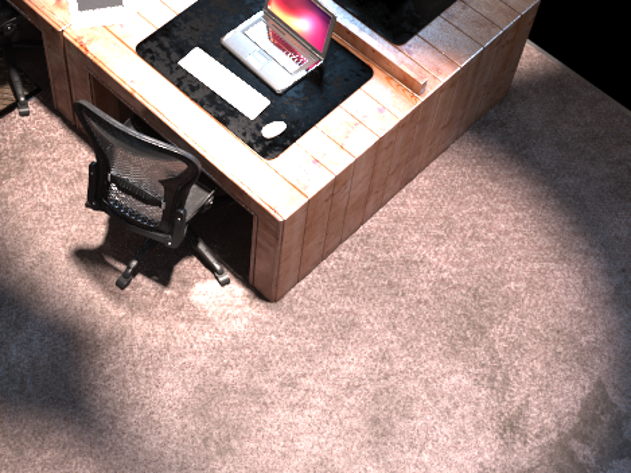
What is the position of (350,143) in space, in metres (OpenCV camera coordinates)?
(0.15, -0.39, 5.02)

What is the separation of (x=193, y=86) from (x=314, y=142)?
0.58m

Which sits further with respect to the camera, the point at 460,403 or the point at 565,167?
the point at 565,167

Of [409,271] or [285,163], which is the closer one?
[285,163]

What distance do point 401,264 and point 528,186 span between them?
78 centimetres

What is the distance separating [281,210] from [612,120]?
214 centimetres

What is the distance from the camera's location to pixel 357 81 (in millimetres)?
5180

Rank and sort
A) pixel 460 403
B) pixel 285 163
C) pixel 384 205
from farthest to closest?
pixel 384 205 > pixel 460 403 > pixel 285 163

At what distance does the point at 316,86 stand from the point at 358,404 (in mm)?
1381

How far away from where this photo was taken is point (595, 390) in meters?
5.35

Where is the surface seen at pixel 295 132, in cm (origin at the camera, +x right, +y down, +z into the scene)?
(-9, -44, 502)

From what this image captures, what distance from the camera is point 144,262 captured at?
549cm

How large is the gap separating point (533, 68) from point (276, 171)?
6.40ft

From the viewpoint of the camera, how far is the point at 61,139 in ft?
19.0

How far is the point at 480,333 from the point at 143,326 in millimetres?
1511

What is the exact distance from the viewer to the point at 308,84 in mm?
5149

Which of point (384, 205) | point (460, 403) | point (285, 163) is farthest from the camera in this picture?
point (384, 205)

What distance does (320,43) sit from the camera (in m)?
5.16

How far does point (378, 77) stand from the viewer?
5208 mm

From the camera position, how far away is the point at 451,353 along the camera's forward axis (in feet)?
17.7

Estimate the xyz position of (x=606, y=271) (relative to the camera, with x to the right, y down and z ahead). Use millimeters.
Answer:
(1349, 158, 5659)

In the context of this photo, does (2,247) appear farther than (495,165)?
No

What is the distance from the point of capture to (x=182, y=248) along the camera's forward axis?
554 centimetres
